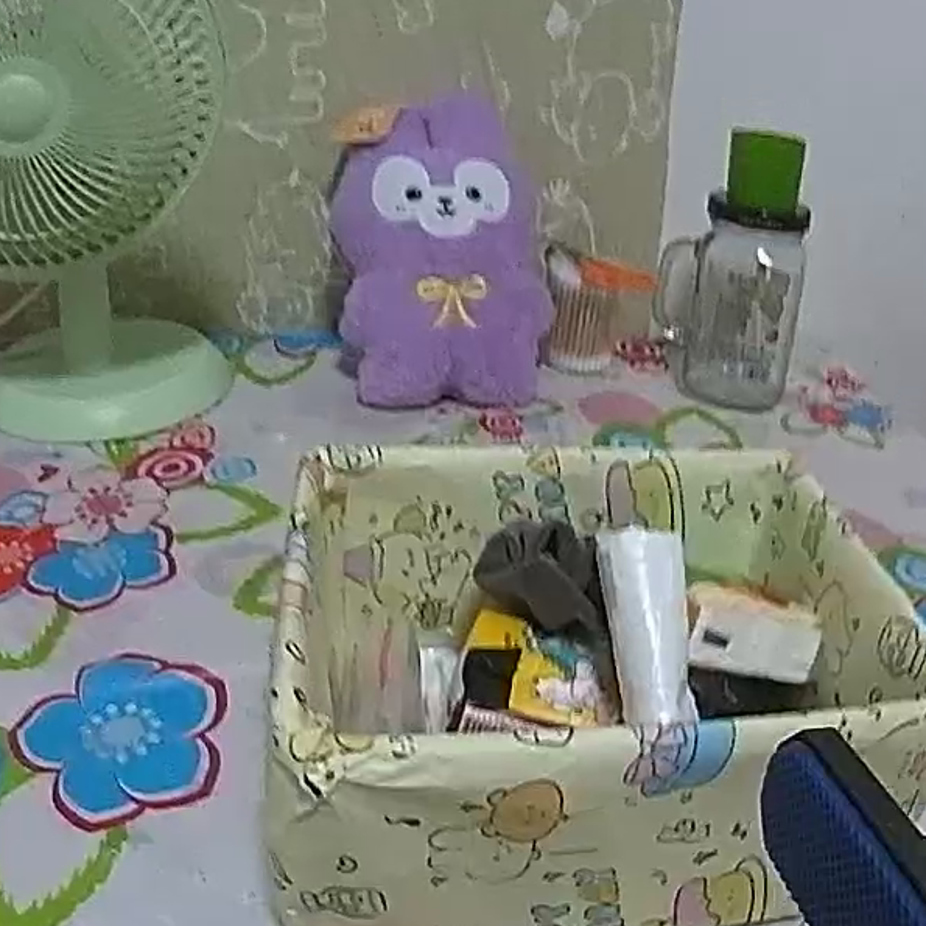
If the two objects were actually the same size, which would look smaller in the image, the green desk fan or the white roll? the green desk fan
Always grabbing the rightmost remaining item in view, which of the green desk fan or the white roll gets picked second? the green desk fan
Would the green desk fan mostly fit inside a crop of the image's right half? no
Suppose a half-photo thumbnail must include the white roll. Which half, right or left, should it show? right
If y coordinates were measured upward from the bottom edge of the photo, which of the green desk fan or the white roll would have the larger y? the green desk fan
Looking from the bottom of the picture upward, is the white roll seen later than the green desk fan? no
